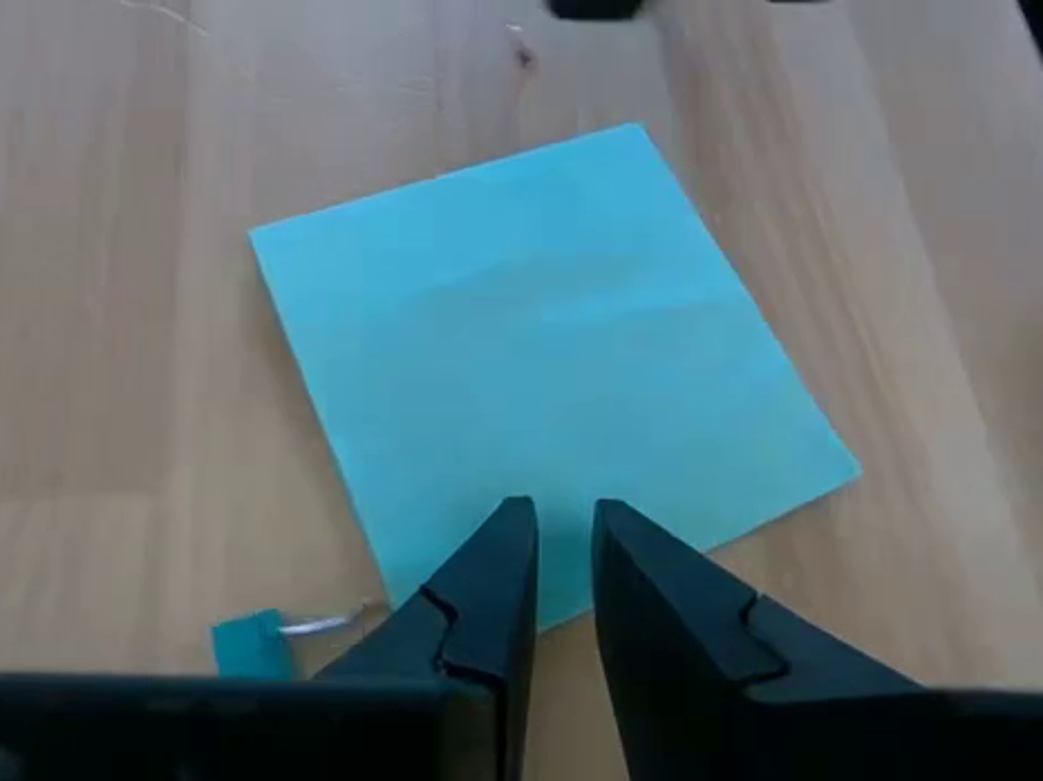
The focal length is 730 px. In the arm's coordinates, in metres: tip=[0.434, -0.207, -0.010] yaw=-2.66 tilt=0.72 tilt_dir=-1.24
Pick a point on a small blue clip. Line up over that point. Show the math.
Small blue clip: at (251, 641)
Going straight down, the gripper lands at: (543, 536)
Error right in the picture ≈ -0.041 m
Error up in the picture ≈ -0.016 m
Picture right, in the arm's axes = (cos(yaw), sin(yaw)) = (cos(-2.66), sin(-2.66)) = (-0.886, -0.463)
Picture up, in the arm's axes = (-sin(yaw), cos(yaw)) = (0.463, -0.886)
Move = error right × picture right + error up × picture up = -0.041 × (-0.886, -0.463) + (-0.016) × (0.463, -0.886) = (0.029, 0.033) m
New position = tip + move = (0.434, -0.207) + (0.029, 0.033) = (0.463, -0.174) m
Length of the move = √(0.029² + 0.033²) = 0.044 m
Lined up before moving (within 0.02 m)? 0.044 ≥ 0.02, so no
